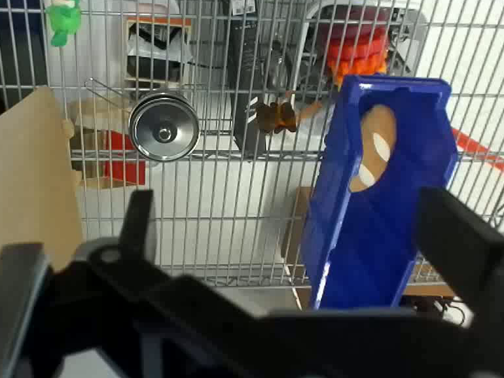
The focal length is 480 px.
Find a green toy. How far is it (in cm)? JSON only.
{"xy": [64, 14], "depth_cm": 58.2}
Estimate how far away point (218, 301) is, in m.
0.092
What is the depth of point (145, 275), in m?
0.107
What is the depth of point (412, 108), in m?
0.652
